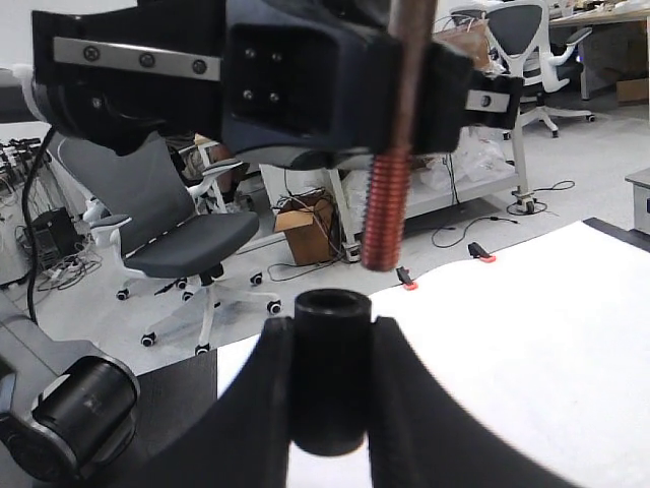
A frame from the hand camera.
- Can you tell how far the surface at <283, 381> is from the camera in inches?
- 4.0 inches
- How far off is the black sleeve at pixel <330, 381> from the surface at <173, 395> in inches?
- 23.5 inches
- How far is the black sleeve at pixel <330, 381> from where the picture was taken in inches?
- 4.2 inches
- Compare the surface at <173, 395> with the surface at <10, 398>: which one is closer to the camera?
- The surface at <10, 398>
